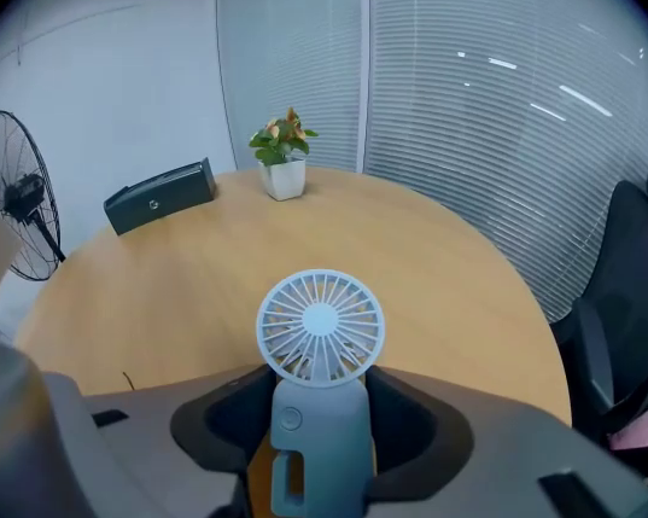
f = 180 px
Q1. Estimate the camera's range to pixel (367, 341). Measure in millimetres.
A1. 90 mm

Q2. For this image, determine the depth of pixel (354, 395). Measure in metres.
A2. 0.073 m

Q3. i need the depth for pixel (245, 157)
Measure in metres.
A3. 1.272 m

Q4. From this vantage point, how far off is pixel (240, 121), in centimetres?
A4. 111.8 cm

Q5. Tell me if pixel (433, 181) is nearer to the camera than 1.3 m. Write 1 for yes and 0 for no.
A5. 1

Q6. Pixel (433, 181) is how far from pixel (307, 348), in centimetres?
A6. 74.1 cm

